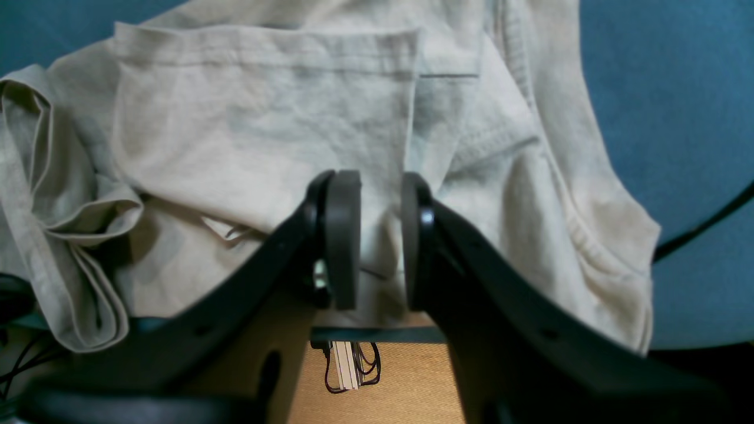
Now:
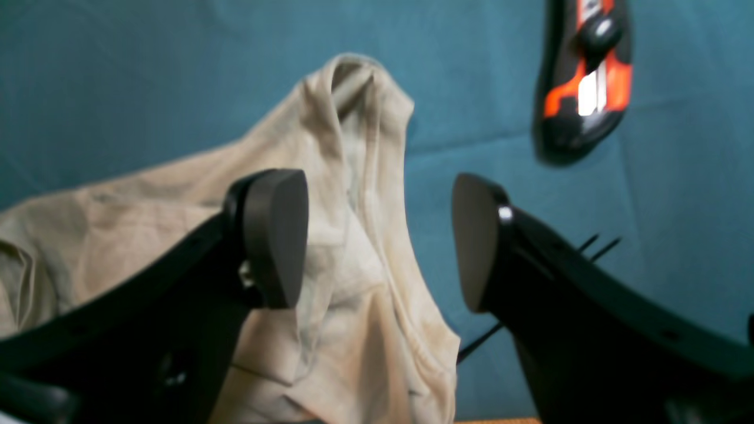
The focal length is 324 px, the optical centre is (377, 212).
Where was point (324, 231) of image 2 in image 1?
[449, 54]
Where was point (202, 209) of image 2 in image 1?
[262, 28]
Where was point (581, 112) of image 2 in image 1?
out of view
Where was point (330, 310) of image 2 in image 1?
[446, 182]
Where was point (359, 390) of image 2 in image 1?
hidden
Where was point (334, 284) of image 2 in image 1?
[458, 140]
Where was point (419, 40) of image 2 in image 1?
out of view
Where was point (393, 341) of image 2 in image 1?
[556, 222]
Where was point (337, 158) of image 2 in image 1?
out of view
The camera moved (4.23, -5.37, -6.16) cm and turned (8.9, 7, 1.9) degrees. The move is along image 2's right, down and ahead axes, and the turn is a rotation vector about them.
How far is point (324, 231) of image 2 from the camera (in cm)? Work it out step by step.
Match in image 1: (449, 54)
Lens distortion: small
With the camera's turn undone = (449, 54) rotated by (-8.9, -7, -1.9) degrees = (401, 113)
Shift in y = 113 − 231 = -118 px
Pixels from centre = 113 − 212 = -99 px
Depth = (focal length × move down − pixels from centre × move ahead) / shift = (324 × (-5.37) − (-99) × (-6.16)) / (-118) = (-1739.88 − 609.84) / (-118) = -2349.72 / (-118) = 19.9 cm
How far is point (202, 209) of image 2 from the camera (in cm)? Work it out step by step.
Match in image 1: (262, 28)
Lens distortion: small
With the camera's turn undone = (262, 28) rotated by (-8.9, -7, -1.9) degrees = (220, 87)
Shift in y = 87 − 209 = -122 px
Pixels from centre = 87 − 212 = -125 px
Depth = (focal length × move down − pixels from centre × move ahead) / shift = (324 × (-5.37) − (-125) × (-6.16)) / (-122) = (-1739.88 − 770) / (-122) = -2509.88 / (-122) = 20.6 cm
